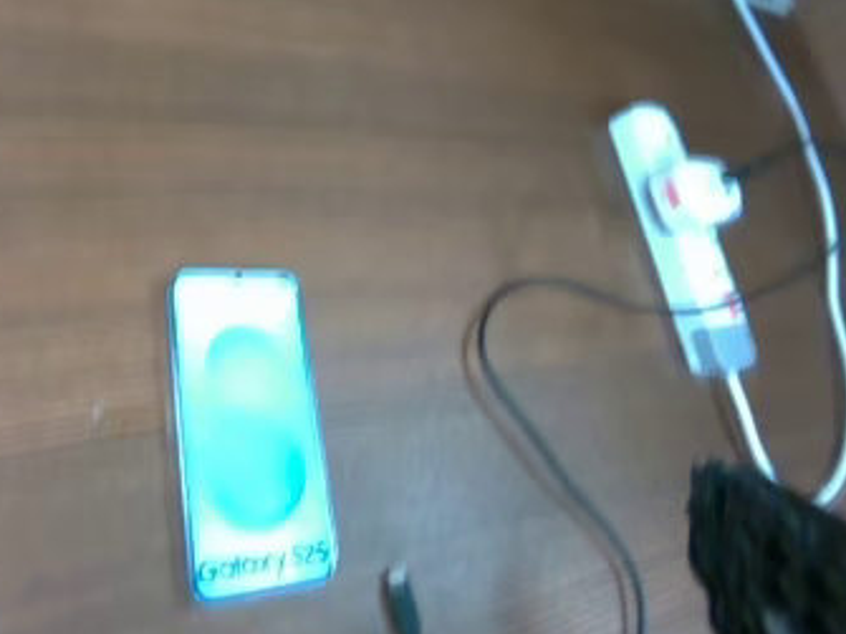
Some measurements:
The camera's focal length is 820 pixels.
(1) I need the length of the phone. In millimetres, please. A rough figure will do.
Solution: Around 146 millimeters, longest side.
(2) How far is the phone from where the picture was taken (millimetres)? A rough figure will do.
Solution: About 374 millimeters.
